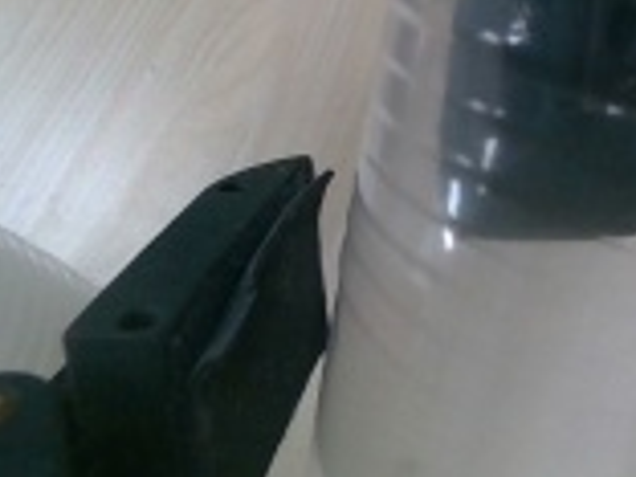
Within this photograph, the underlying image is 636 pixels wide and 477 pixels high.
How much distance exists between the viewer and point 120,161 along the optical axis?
0.900 feet

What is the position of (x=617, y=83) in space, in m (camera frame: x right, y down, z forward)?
(0.030, -0.015, 0.084)

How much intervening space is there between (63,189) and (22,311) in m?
0.091

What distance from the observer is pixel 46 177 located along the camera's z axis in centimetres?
28.8

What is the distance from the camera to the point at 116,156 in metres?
0.276

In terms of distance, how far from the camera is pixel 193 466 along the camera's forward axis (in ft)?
0.249

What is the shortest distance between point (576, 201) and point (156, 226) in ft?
0.581

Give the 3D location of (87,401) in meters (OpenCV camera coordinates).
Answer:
(-0.017, 0.012, 0.075)

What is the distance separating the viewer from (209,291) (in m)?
0.081

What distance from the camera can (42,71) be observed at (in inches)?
12.58

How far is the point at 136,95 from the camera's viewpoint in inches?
11.28

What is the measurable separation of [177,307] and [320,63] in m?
0.185

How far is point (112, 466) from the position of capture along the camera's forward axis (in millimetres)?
75

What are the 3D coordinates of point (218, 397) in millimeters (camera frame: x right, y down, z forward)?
(-8, 13, 78)

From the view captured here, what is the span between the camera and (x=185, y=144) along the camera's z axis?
26.3 centimetres

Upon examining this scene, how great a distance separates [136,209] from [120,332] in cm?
18.8
